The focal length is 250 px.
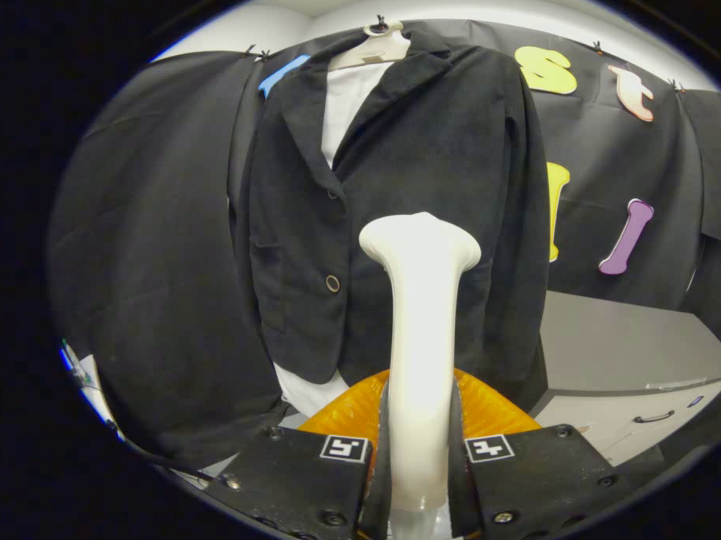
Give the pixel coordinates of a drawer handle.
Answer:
(654, 417)

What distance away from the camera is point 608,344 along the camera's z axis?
0.712ft

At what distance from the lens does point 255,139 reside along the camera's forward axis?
0.35m

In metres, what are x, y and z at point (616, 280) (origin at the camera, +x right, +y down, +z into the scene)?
(0.771, 0.038, 0.473)

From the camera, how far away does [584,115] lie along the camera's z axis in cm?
34.6

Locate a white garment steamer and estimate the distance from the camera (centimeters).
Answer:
(420, 322), 12.2 centimeters

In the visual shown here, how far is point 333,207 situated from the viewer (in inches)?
11.59

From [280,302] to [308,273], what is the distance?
8.3 cm

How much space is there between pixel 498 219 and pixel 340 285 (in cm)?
20.6

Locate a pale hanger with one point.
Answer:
(377, 44)

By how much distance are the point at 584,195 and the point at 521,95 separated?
47.5 cm

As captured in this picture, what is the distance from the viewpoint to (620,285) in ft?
1.54

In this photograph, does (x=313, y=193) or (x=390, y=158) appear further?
(x=313, y=193)

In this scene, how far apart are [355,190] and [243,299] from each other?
335mm

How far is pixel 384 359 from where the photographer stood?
311 millimetres

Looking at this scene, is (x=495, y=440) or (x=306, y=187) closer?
(x=495, y=440)

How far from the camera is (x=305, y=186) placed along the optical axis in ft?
1.00

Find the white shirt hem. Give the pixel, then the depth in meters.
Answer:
(307,389), 0.410 meters

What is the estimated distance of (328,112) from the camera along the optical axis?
28.5 cm

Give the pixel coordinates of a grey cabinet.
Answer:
[620,353]

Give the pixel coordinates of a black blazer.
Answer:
(416, 165)

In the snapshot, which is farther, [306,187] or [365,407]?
[306,187]

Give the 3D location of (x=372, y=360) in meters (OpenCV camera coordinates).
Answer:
(0.010, 0.140, 0.321)
